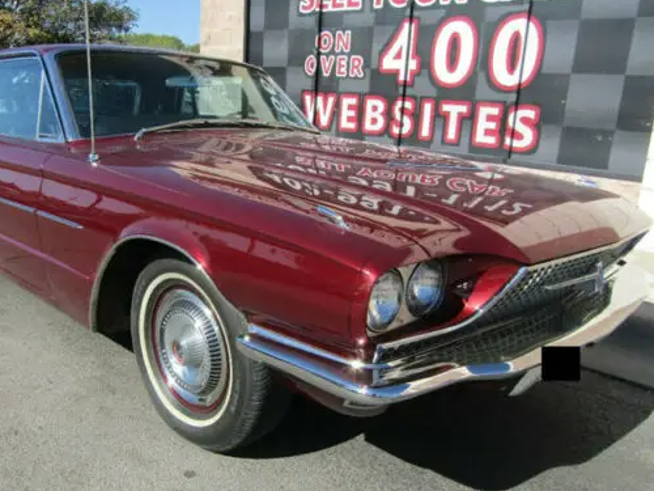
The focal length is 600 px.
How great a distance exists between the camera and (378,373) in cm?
179

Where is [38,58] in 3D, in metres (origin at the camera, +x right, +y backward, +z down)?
(-1.58, -3.24, -1.03)

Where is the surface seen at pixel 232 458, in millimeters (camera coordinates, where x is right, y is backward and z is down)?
(-385, -2427, 864)

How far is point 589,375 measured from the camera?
11.3 feet

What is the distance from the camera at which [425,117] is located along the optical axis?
24.4 ft

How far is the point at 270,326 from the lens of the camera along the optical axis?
6.53ft

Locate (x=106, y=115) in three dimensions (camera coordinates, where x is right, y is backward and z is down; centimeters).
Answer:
(-114, -307, -67)

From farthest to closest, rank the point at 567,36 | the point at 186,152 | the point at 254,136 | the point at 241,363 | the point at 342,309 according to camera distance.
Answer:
the point at 567,36
the point at 254,136
the point at 186,152
the point at 241,363
the point at 342,309

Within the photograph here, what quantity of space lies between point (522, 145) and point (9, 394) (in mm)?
5710

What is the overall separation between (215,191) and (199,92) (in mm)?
1438

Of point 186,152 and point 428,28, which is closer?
point 186,152

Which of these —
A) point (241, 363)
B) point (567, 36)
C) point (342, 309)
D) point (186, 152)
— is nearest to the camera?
point (342, 309)

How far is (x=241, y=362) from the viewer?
2137mm

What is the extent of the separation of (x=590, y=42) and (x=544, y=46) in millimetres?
438

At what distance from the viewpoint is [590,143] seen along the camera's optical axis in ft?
21.0

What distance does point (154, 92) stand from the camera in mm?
3272

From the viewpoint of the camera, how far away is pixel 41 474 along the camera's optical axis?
2.24m

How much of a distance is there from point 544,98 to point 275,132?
407 cm

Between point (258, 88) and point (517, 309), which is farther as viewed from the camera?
point (258, 88)

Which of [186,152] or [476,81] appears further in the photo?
[476,81]

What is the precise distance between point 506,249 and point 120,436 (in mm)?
1743

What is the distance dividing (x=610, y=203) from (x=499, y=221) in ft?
2.96

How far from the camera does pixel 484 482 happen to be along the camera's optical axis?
2376mm
